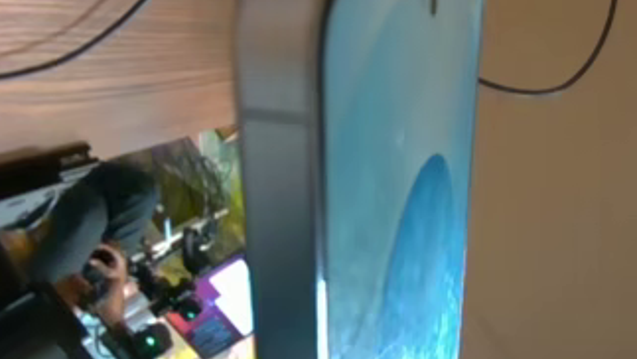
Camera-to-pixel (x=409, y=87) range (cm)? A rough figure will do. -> 7
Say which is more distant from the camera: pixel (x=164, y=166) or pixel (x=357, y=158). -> pixel (x=164, y=166)
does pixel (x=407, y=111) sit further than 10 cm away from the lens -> No.
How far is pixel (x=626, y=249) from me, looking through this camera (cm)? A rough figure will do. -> 83
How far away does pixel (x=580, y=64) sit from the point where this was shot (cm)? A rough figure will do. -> 79
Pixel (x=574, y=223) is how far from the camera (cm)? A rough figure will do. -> 84
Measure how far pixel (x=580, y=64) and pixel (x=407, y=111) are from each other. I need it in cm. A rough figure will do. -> 80
